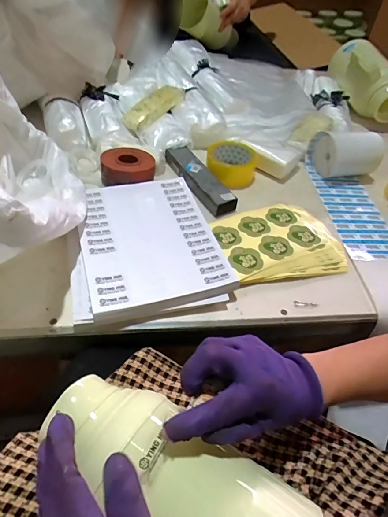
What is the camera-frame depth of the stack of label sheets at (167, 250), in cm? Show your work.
Opposite edges: (87, 293), (236, 274)
Real span parallel to the image plane: about 23.9 cm
Apparent span = sqrt((236 - 87)^2 + (293 - 274)^2) = 150 px
Focal length: about 350 px
Depth = focal length * real span / apparent span = 350 * 23.9 / 150 = 55.8 cm
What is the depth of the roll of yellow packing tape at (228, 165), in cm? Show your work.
Opposite edges: (206, 164), (256, 164)
Real span parallel to the image plane: about 10.4 cm
Apparent span = 256 - 206 = 50 px
Depth = focal length * real span / apparent span = 350 * 10.4 / 50 = 72.8 cm
